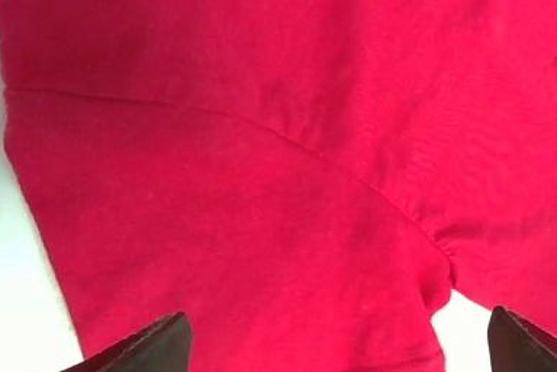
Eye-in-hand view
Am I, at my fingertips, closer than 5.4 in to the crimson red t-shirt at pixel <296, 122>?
Yes

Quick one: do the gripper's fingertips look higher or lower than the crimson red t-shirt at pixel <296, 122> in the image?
Lower

